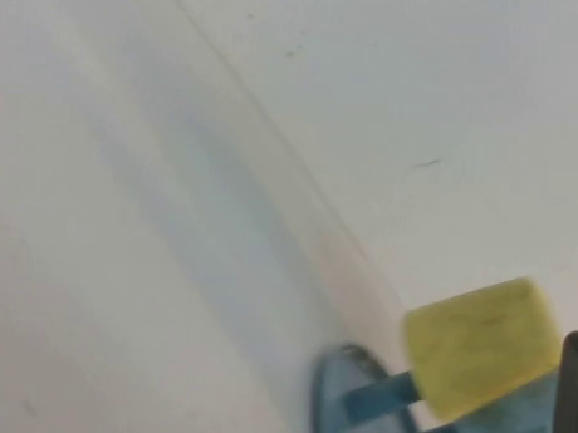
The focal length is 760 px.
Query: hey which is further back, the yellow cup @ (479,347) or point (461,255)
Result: My answer is point (461,255).
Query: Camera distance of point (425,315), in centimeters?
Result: About 50.7 centimeters.
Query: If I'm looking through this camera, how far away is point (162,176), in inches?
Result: Somewhere near 18.4 inches.
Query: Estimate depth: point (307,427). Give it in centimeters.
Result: Estimated at 47.6 centimeters.
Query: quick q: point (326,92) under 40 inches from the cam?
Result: Yes.
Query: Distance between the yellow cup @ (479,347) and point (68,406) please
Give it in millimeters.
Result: Close to 273 millimeters.
